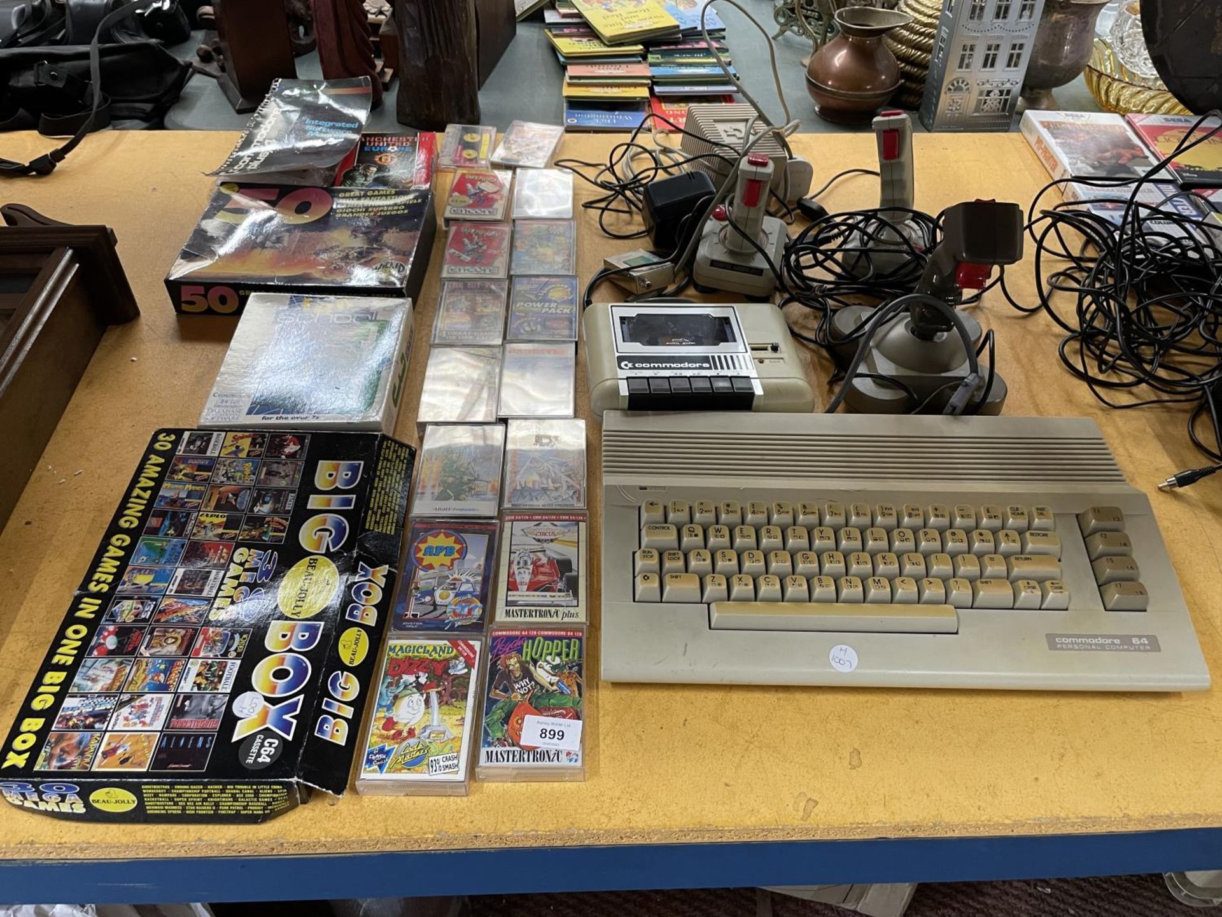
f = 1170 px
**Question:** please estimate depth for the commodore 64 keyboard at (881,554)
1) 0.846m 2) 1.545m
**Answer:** 1

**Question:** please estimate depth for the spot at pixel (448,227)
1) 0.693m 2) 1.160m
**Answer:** 2

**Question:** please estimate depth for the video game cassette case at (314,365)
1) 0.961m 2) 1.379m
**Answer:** 1

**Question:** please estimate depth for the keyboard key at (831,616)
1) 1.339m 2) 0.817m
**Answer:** 2

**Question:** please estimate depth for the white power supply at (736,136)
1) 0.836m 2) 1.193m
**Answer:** 2

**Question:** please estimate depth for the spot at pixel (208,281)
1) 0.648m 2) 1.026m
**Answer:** 2

